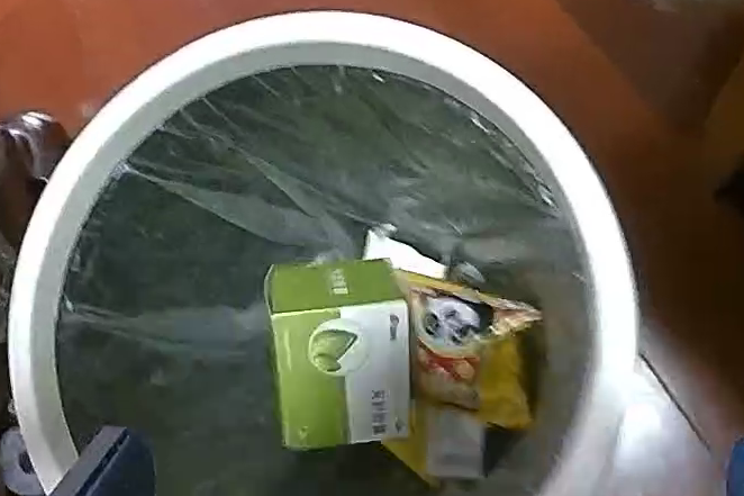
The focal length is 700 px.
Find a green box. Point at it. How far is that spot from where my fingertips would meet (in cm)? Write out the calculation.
Where the fingertips would meet: pixel (444, 426), depth ~ 12.9 cm
Green box: pixel (334, 317), depth ~ 33.9 cm
Forward = object depth - fingertip depth = 33.9 - 12.9 = 21.0 cm
Right of the fingertips ~ -5.3 cm
Down from the fingertips ~ 0.4 cm
Total distance = sqrt(forward**2 + right**2 + down**2) = sqrt(21.0**2 + (-5.3)**2 + 0.4**2) = 21.7 cm
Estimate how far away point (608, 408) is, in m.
0.21
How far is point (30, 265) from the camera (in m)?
0.25
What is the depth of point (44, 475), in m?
0.23
